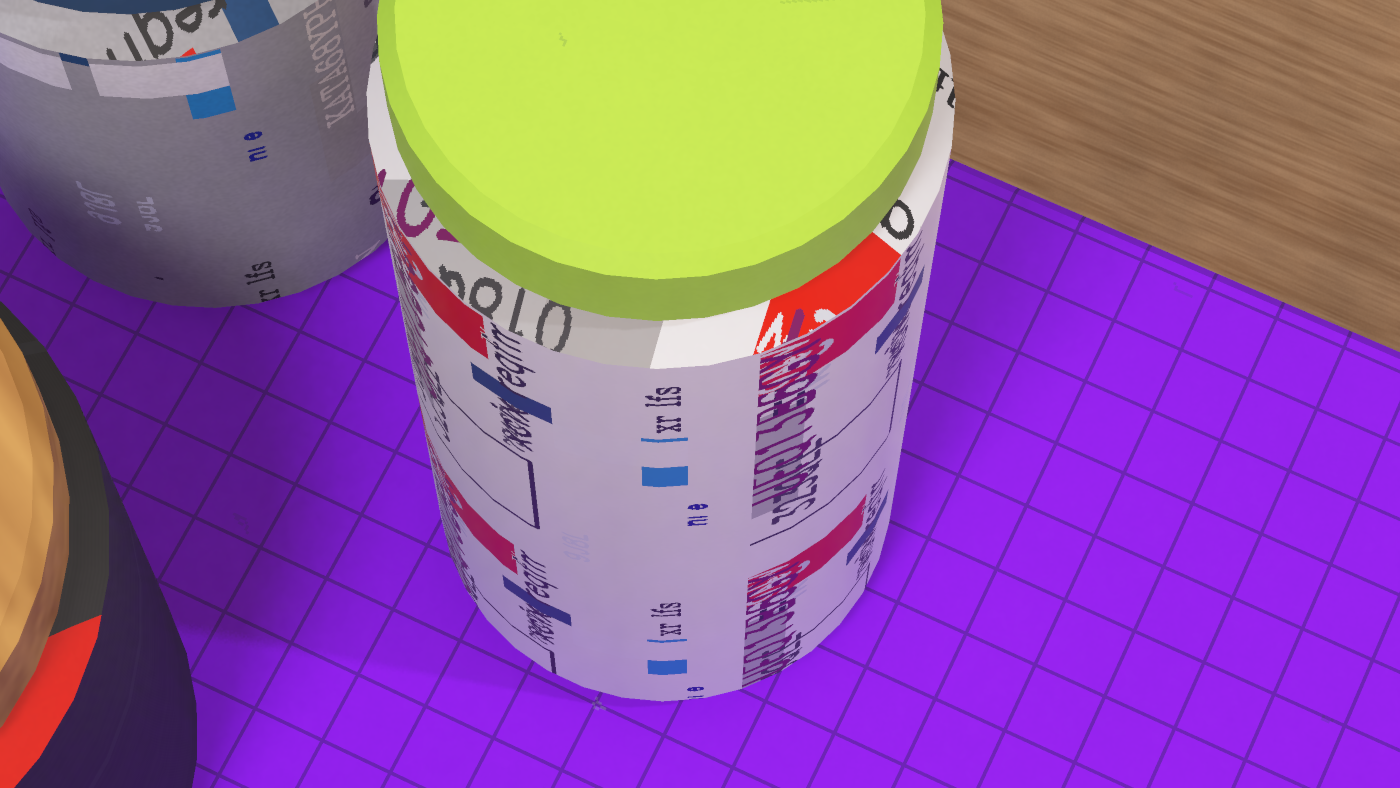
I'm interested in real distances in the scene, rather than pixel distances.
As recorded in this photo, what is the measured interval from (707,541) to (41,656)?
82 millimetres

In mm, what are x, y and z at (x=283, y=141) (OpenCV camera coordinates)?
(-56, -34, 465)

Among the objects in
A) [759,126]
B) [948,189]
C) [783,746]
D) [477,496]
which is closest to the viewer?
[759,126]

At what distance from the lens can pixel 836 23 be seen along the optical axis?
364 millimetres

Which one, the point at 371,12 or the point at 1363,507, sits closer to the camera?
the point at 371,12

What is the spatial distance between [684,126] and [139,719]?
12.5 centimetres

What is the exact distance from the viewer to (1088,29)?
4.285 ft

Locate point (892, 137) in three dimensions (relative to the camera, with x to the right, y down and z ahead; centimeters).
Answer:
(2.0, -2.7, 36.0)

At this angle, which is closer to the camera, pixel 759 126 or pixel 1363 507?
pixel 759 126

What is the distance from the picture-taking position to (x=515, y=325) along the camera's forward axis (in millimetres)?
372

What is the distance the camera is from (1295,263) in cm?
127.1

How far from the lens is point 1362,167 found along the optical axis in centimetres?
128.5

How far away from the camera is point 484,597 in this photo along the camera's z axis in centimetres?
48.1

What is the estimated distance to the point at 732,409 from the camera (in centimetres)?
38.5

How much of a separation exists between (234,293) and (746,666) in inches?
3.71

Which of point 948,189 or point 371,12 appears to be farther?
point 948,189

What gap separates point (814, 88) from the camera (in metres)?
0.36

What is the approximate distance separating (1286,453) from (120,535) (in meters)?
0.18

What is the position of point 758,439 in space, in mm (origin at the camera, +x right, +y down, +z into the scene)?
(7, 5, 397)

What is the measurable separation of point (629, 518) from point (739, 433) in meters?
0.03

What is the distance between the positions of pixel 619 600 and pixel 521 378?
69mm

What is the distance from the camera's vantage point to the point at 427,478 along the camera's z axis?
1.658 ft

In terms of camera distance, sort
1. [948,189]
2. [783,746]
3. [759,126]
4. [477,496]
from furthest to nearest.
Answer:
[948,189]
[783,746]
[477,496]
[759,126]
